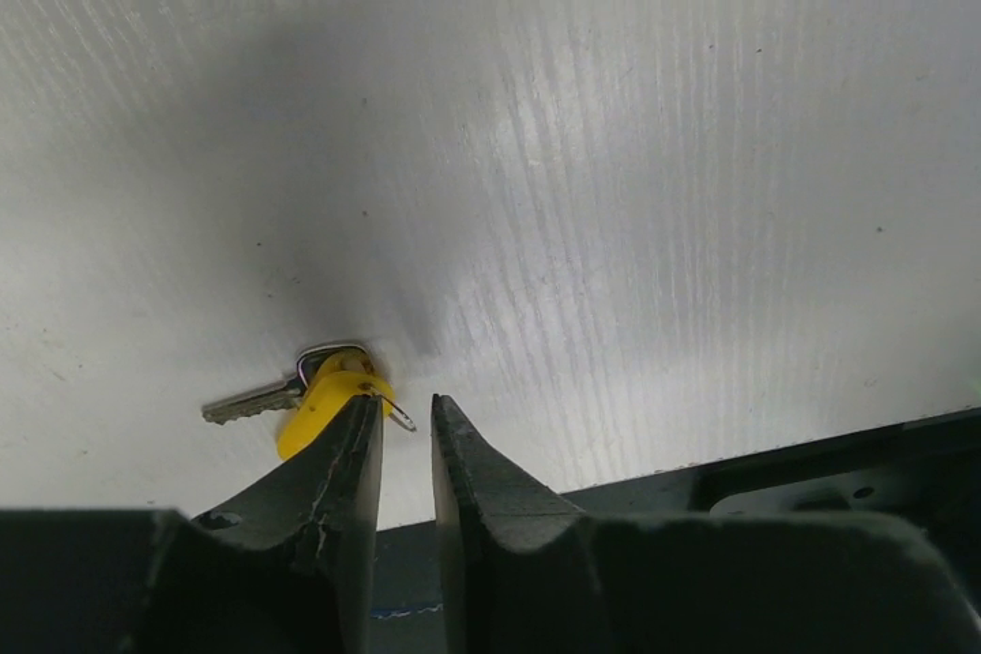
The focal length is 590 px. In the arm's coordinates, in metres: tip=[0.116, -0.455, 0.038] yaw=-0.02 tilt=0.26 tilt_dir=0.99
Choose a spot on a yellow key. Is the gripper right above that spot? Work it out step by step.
Yellow key: pixel (345, 380)
Spot straight below the gripper: (400, 378)
Error right in the image: about -0.015 m
Error up in the image: about 0.005 m
Image right, in the arm's axes = (cos(yaw), sin(yaw)) = (cos(-0.02), sin(-0.02)) = (1.000, -0.020)
Image up, in the arm's axes = (-sin(yaw), cos(yaw)) = (0.020, 1.000)
Move = error right * image right + error up * image up = -0.015 * (1.000, -0.020) + 0.005 * (0.020, 1.000) = (-0.015, 0.005) m
Goal = tip + move = (0.116, -0.455) + (-0.015, 0.005) = (0.101, -0.450) m
Length of the move = sqrt((-0.015)^2 + 0.005^2) = 0.016 m
Lined up (within 0.02 m)? 0.016 < 0.02, so yes
